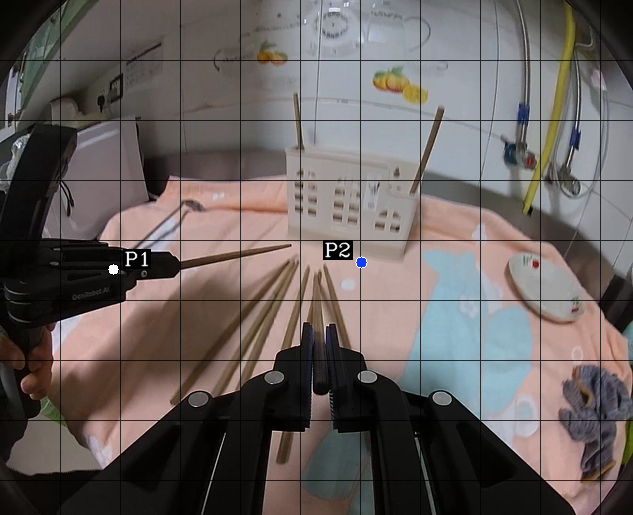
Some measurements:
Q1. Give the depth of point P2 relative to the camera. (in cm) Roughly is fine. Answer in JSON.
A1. {"value_cm": 35}

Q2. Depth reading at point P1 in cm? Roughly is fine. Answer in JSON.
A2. {"value_cm": 12}

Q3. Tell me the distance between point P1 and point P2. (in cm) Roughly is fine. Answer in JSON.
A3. {"value_cm": 31}

